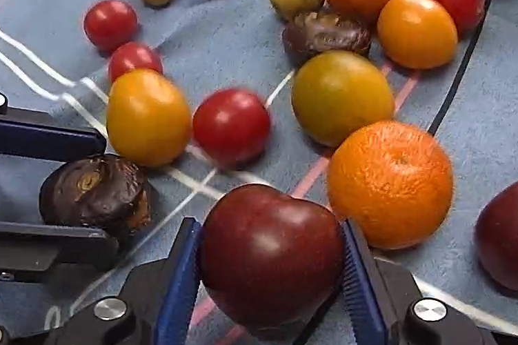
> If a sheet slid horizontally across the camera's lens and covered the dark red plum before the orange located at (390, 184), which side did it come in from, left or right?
left
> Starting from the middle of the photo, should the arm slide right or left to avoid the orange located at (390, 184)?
left
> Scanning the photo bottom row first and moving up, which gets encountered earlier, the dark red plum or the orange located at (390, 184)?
the dark red plum
